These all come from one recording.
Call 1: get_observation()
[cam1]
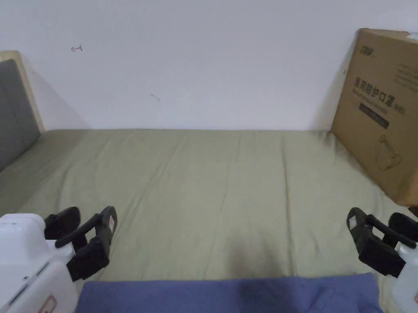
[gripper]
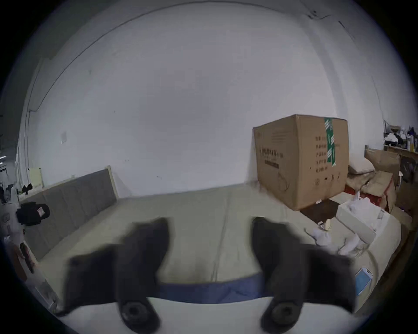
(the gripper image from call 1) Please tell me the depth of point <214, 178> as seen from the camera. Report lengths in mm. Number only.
1118
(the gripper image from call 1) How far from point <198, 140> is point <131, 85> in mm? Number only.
955
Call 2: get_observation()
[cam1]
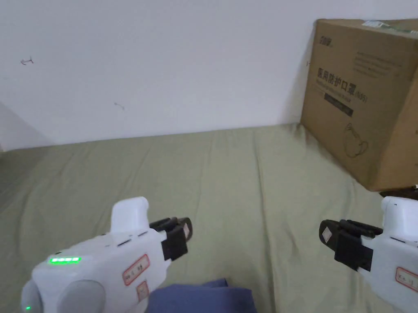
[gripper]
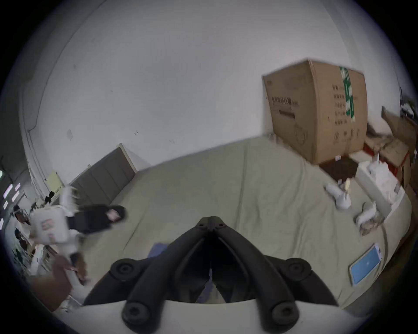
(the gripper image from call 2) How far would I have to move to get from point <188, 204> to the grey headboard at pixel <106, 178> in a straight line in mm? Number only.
871
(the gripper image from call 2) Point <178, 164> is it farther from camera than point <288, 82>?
Yes
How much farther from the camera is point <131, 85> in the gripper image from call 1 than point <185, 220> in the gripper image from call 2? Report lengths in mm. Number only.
445
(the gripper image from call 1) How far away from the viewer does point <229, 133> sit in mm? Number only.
1047
